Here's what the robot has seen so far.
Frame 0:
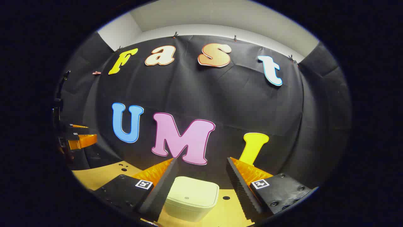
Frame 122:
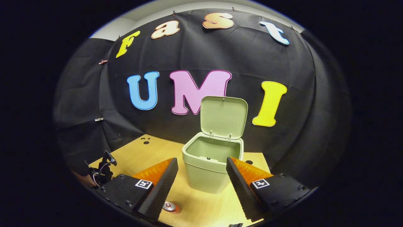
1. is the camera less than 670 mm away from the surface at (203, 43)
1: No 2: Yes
2
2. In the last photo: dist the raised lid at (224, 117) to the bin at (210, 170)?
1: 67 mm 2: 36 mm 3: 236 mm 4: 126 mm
3
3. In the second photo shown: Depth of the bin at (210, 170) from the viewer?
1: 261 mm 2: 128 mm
1
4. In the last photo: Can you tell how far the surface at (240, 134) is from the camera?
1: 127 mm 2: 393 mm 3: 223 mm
2
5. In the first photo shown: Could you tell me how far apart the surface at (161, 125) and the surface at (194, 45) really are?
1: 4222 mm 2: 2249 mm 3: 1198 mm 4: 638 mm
4
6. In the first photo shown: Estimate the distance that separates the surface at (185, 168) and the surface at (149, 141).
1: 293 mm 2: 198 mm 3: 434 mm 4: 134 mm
1
